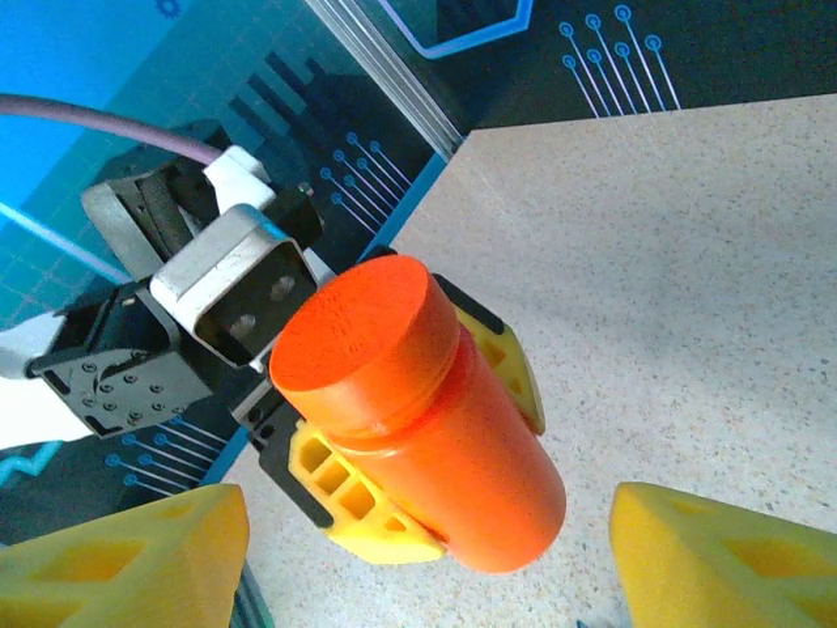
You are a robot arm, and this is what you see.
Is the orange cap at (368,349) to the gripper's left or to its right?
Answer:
Left.
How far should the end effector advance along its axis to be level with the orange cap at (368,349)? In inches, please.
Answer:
About 1.2 in.
